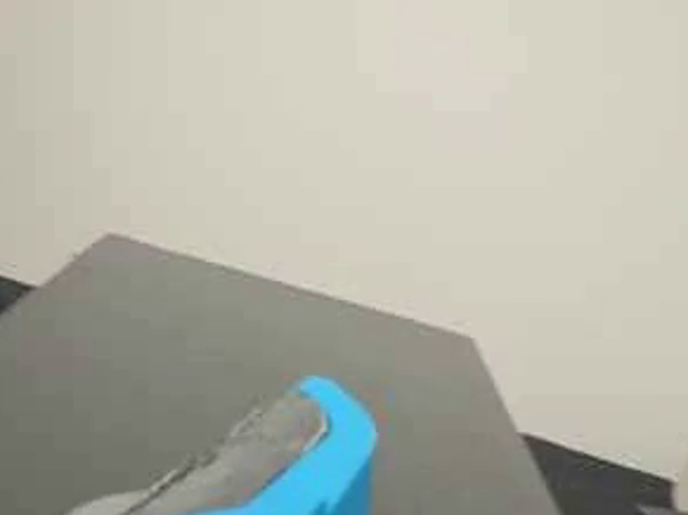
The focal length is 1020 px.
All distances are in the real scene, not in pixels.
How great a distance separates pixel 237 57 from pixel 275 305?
355 mm

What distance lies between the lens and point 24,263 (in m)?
0.914

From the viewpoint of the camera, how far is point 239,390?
43.4 centimetres

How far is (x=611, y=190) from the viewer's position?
86.8 centimetres

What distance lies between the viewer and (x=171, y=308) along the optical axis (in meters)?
0.519

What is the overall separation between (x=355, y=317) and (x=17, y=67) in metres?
0.445

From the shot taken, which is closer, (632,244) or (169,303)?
(169,303)

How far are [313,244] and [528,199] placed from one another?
18.7 centimetres

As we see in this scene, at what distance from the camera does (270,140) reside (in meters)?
0.881

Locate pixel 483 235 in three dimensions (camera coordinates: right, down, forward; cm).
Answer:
(11.9, -1.9, 88.2)

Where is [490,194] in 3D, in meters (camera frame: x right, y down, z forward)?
(0.124, -0.053, 0.876)

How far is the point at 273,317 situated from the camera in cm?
55.9

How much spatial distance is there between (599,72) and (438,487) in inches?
21.37

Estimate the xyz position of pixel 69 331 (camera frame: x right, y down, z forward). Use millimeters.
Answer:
(-119, 32, 441)

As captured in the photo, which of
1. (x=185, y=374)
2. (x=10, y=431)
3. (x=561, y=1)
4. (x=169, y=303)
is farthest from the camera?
(x=561, y=1)

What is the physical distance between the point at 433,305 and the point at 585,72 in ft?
0.757

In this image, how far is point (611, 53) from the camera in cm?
85.0

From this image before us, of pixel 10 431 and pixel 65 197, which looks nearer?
pixel 10 431

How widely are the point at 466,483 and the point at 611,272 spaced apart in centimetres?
50.7

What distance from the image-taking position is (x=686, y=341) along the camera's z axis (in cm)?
88.8

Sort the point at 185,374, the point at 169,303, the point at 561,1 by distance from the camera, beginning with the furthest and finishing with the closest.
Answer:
1. the point at 561,1
2. the point at 169,303
3. the point at 185,374

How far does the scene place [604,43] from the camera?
0.850 m
